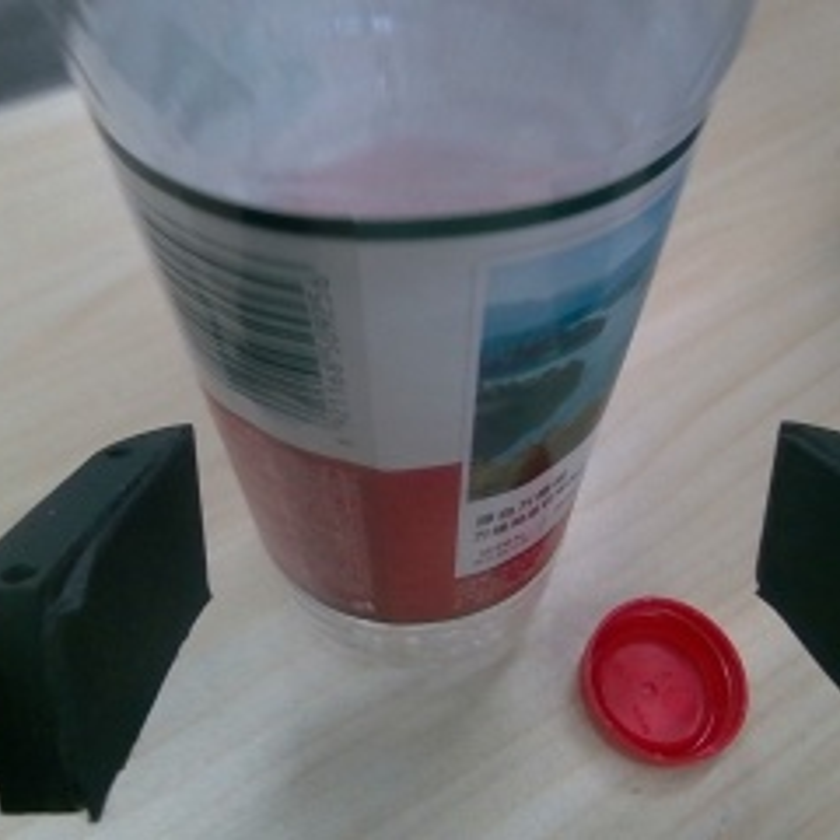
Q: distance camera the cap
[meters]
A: 0.163 meters
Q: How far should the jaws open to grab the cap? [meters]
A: 0.033 meters
